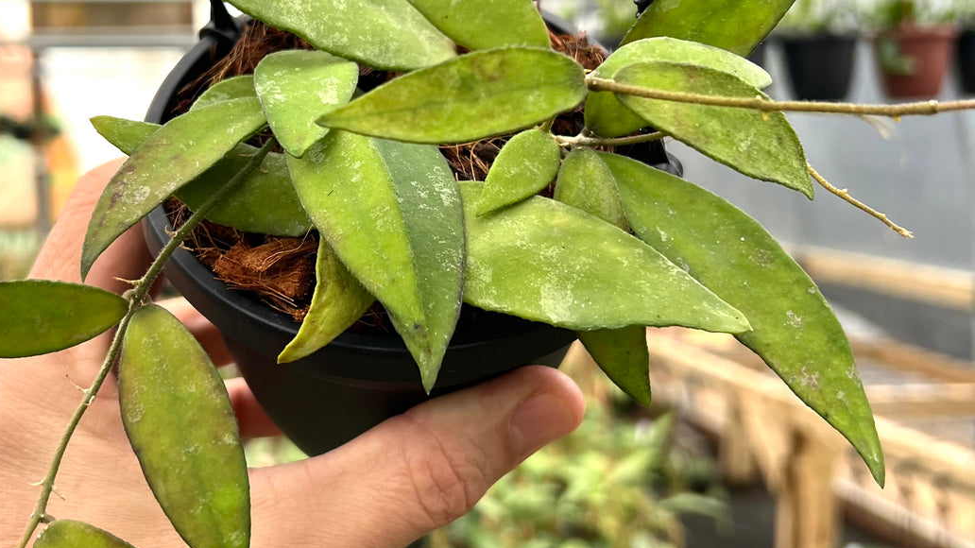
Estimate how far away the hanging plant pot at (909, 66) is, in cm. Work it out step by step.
Opposite edges: (873, 51), (952, 51)
True size: about 16.6 cm
Size in the image = 952 - 873 = 79 px
Focal length: about 1070 px
Depth = focal length * true size / size in the image = 1070 * 16.6 / 79 = 224.8 cm
